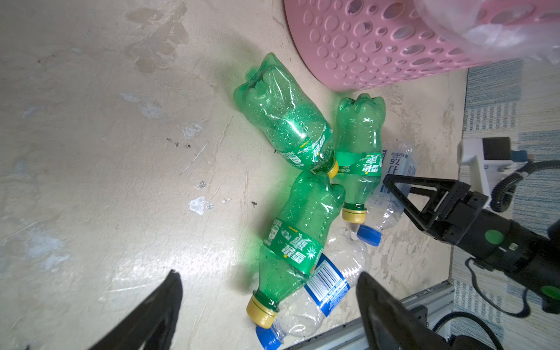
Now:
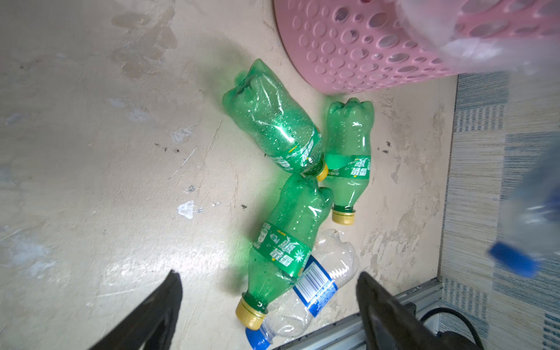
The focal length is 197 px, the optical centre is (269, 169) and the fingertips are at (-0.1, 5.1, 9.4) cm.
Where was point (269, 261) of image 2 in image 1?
[281, 257]
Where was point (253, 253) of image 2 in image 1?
[264, 250]
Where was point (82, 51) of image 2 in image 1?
[96, 46]
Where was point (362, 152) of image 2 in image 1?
[373, 148]
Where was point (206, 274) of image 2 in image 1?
[217, 271]
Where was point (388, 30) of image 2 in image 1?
[404, 21]
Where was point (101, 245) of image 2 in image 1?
[114, 240]
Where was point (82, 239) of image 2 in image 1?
[95, 234]
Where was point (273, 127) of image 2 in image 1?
[285, 121]
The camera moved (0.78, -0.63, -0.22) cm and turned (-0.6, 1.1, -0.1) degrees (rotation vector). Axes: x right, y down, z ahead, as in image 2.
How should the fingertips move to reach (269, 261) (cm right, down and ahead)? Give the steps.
Same point in image 1: (281, 257)
Lens distortion: small
Corrected for the turn = (281, 257) rotated by (0.6, -1.1, 0.1) degrees = (277, 254)
Shift in x = 277 - 269 = 8 px, too small to triangulate
Estimated depth: about 19.8 cm
Right of the camera: about 0.0 cm
Down from the camera: about 8.7 cm
From the fingertips = (right, down, depth) - fingertips = (0.0, 8.7, 19.8) - (-0.1, 5.1, 9.4) = (0.1, 3.6, 10.4) cm
Between the fingers? no
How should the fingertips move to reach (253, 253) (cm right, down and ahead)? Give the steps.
Same point in image 1: (264, 250)
Lens distortion: small
Corrected for the turn = (264, 250) rotated by (0.6, -1.1, 0.1) degrees = (260, 248)
Shift in x = 260 - 253 = 7 px, too small to triangulate
Estimated depth: about 21.2 cm
Right of the camera: about -1.8 cm
Down from the camera: about 8.5 cm
From the fingertips = (right, down, depth) - fingertips = (-1.8, 8.5, 21.2) - (-0.1, 5.1, 9.4) = (-1.7, 3.4, 11.8) cm
Between the fingers? no
